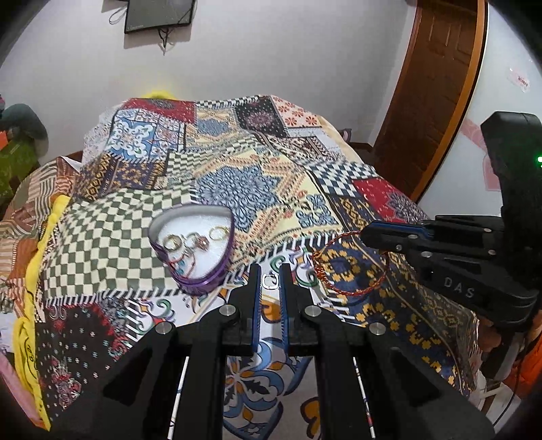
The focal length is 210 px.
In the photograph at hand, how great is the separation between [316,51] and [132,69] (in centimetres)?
126.5

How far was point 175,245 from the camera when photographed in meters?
0.204

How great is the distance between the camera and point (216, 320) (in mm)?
73

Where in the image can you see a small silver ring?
(270, 281)

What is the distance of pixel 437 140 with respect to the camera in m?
1.229

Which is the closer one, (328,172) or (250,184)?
(250,184)

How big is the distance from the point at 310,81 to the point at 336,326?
1696mm

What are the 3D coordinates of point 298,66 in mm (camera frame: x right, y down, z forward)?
(191, -1101, 1209)

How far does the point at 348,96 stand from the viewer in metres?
1.552

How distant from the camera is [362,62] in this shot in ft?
4.283

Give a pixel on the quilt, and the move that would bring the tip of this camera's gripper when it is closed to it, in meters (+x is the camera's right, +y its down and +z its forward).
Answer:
[111,243], offset (-0.198, -0.003, 0.071)

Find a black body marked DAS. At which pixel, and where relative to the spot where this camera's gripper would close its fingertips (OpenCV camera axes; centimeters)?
(380, 235), offset (8.4, -2.1, 1.6)

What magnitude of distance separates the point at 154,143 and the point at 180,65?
0.950 metres

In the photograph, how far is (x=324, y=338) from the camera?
63mm

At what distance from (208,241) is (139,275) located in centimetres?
9.2

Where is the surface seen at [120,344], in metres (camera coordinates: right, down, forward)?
(-0.140, 0.117, 0.127)

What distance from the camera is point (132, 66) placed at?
775 millimetres

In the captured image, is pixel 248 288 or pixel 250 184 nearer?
pixel 248 288

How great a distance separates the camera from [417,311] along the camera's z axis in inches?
5.83
